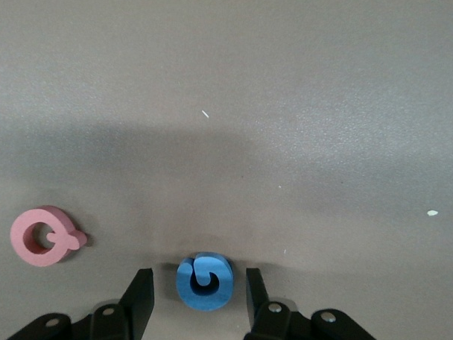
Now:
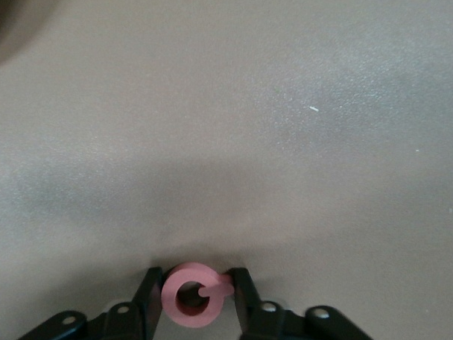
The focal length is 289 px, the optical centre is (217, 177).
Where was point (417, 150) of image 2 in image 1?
[280, 186]
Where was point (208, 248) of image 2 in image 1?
[71, 200]
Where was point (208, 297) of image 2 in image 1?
[55, 243]
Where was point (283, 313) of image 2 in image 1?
on the gripper
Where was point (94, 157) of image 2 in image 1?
out of view
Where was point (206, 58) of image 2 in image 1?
[129, 31]
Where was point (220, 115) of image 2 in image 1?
[123, 86]
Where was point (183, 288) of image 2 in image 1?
[37, 226]
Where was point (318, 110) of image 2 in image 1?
[208, 117]
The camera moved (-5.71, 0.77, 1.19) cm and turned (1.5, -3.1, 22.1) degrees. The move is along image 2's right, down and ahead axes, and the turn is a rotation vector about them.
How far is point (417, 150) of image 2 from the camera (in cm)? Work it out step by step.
In image 1: (280, 186)
Lens distortion: small
Corrected for the turn = (280, 186) rotated by (-1.5, 3.1, -22.1) degrees = (296, 166)
Disparity in x = 296 − 417 = -121 px
Pixels from centre = 296 − 217 = 79 px
Depth = (focal length × move right − pixels from centre × move ahead) / disparity = (289 × (-5.71) − 79 × 1.19) / (-121) = (-1650.19 − 94.01) / (-121) = -1744.2 / (-121) = 14.4 cm
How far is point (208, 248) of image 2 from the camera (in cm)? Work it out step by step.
In image 1: (71, 200)
Lens distortion: small
Corrected for the turn = (71, 200) rotated by (-1.5, 3.1, -22.1) degrees = (109, 256)
Disparity in x = 109 − 208 = -99 px
Pixels from centre = 109 − 217 = -108 px
Depth = (focal length × move right − pixels from centre × move ahead) / disparity = (289 × (-5.71) − (-108) × 1.19) / (-99) = (-1650.19 − (-128.52)) / (-99) = -1521.67 / (-99) = 15.4 cm
